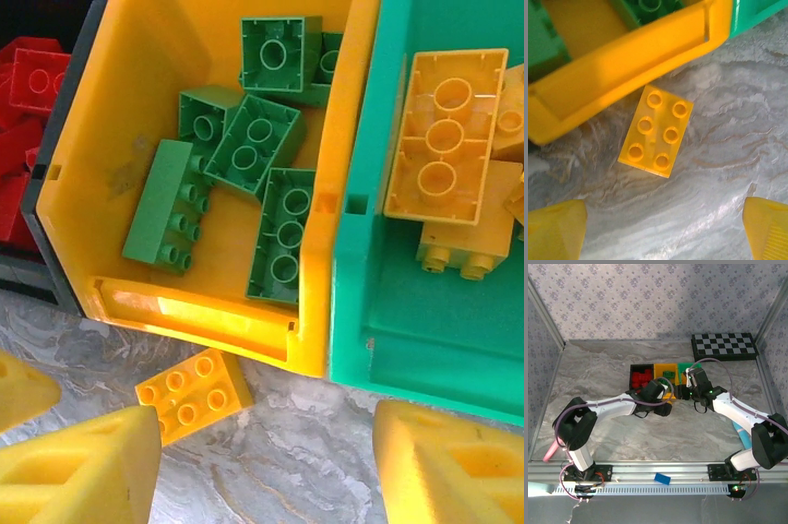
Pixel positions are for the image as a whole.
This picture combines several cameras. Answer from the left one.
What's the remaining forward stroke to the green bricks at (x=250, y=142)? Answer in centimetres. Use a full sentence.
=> Looking down the gripper's axis, the fingertips are behind the green bricks at (x=250, y=142) by 15.4 centimetres.
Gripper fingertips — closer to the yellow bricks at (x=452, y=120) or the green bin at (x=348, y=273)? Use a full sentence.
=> Between the yellow bricks at (x=452, y=120) and the green bin at (x=348, y=273), the closer to the fingers is the green bin.
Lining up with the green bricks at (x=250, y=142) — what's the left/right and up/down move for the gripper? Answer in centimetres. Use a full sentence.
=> Aiming the tool tip at the green bricks at (x=250, y=142) without moving forward requires 0.7 centimetres to the left and 3.5 centimetres up.
